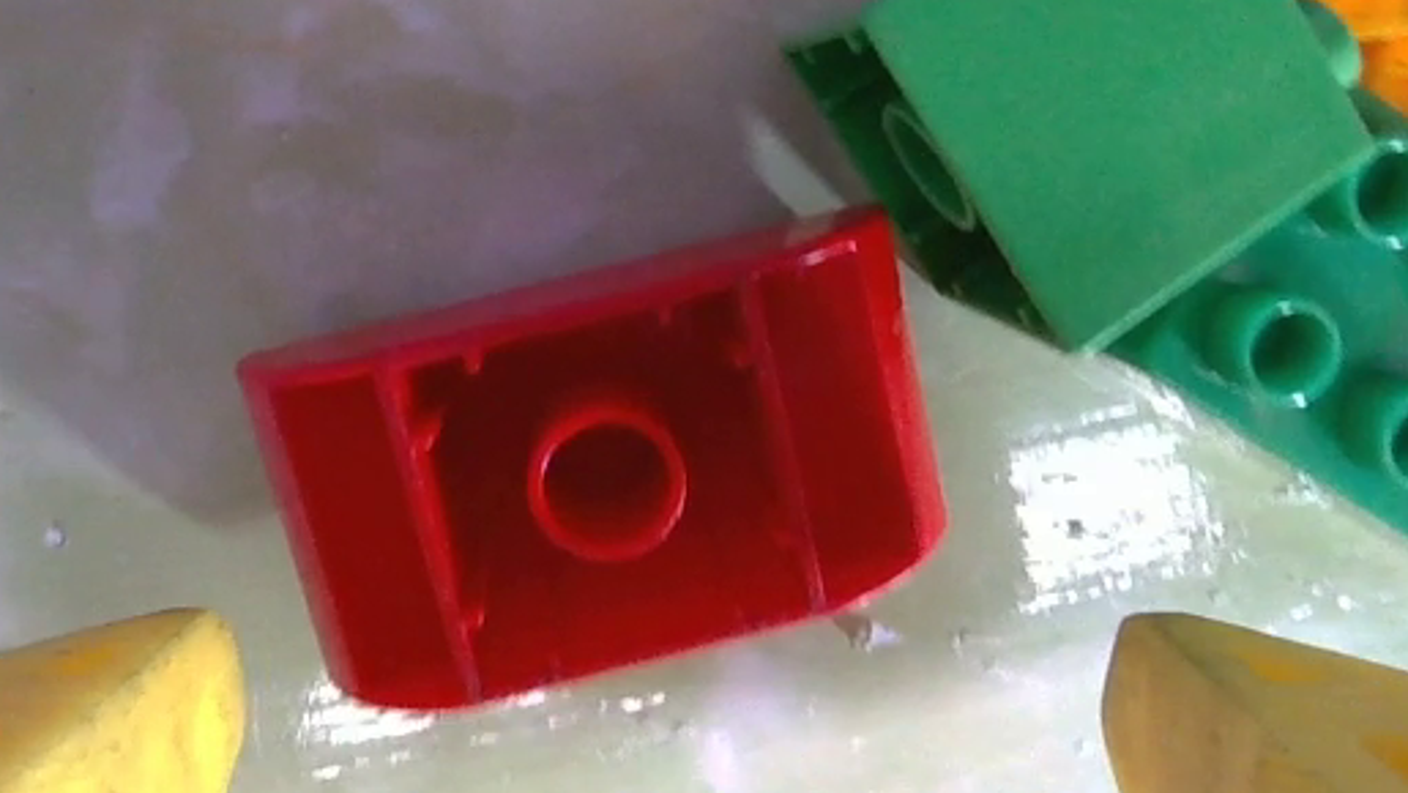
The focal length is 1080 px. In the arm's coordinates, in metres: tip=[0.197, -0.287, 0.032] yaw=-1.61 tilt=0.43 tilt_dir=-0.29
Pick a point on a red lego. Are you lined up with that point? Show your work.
Red lego: pixel (668, 455)
Where the gripper would land: (671, 600)
Error right in the image ~ -0.001 m
Error up in the image ~ 0.014 m
Image right, in the arm's axes = (cos(yaw), sin(yaw)) = (cos(-1.61), sin(-1.61)) = (-0.039, -0.999)
Image up, in the arm's axes = (-sin(yaw), cos(yaw)) = (0.999, -0.039)
Move = error right * image right + error up * image up = -0.001 * (-0.039, -0.999) + 0.014 * (0.999, -0.039) = (0.014, 0.000) m
New position = tip + move = (0.197, -0.287) + (0.014, 0.000) = (0.211, -0.287) m
Length of the move = sqrt(0.014**2 + 0.000**2) = 0.014 m
Lined up (within 0.02 m)? 0.014 < 0.02, so yes
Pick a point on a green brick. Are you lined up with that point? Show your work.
Green brick: pixel (1081, 116)
Where the gripper would land: (671, 600)
Error right in the image ~ 0.028 m
Error up in the image ~ 0.042 m
Image right, in the arm's axes = (cos(yaw), sin(yaw)) = (cos(-1.61), sin(-1.61)) = (-0.039, -0.999)
Image up, in the arm's axes = (-sin(yaw), cos(yaw)) = (0.999, -0.039)
Move = error right * image right + error up * image up = 0.028 * (-0.039, -0.999) + 0.042 * (0.999, -0.039) = (0.041, -0.030) m
New position = tip + move = (0.197, -0.287) + (0.041, -0.030) = (0.238, -0.317) m
Length of the move = sqrt(0.041**2 + (-0.030)**2) = 0.051 m
Lined up (within 0.02 m)? 0.051 >= 0.02, so no
